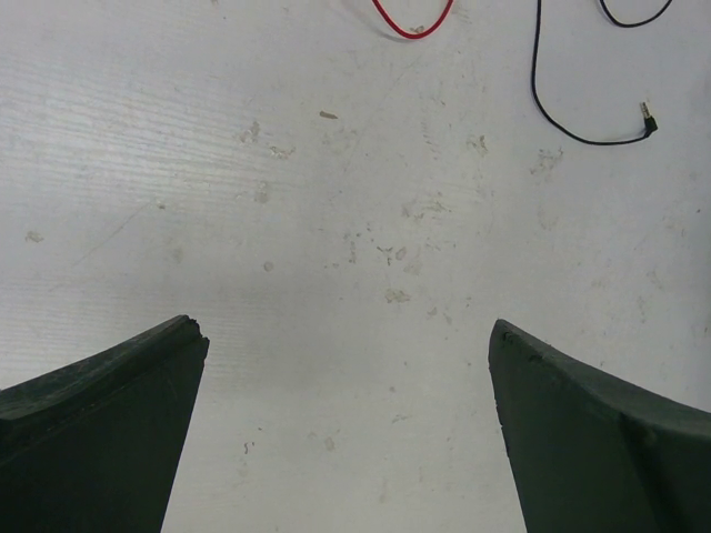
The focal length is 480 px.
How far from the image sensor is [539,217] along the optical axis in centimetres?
40.6

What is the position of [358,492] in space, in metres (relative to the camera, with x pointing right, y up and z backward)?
(0.002, -0.180, -0.379)

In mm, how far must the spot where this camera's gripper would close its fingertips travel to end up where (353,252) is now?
202

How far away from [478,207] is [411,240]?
64mm

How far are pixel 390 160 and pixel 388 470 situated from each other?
245mm

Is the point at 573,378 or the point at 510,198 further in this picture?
the point at 510,198

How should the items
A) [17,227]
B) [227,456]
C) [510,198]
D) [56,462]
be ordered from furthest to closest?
[510,198] → [227,456] → [17,227] → [56,462]

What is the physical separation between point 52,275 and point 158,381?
0.21m

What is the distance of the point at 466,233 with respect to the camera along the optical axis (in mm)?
382

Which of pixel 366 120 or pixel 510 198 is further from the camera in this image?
pixel 510 198

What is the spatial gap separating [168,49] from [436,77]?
184 mm

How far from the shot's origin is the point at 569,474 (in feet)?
0.29

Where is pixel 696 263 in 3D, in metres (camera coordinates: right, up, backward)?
(0.350, 0.003, -0.487)

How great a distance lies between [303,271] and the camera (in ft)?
1.11

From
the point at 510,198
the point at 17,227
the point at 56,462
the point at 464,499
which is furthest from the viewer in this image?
the point at 464,499

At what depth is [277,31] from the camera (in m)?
0.31

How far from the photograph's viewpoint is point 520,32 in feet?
1.23

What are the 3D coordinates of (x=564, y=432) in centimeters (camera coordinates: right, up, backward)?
(4.0, -3.2, -9.1)

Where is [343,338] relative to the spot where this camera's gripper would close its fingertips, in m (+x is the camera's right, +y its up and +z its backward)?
(-0.004, -0.034, -0.207)

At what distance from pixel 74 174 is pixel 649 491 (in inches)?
12.12

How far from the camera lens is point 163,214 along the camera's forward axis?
300mm

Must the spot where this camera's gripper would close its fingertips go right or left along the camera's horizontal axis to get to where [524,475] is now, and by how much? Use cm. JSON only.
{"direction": "right", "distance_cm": 4.5}

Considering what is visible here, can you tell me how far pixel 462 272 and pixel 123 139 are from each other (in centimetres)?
25.8

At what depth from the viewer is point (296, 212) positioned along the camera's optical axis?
1.083 ft

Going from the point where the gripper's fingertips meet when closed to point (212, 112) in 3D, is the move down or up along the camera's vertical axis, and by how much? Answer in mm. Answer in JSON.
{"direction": "up", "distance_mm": 115}

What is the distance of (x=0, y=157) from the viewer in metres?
0.27

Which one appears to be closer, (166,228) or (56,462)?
(56,462)
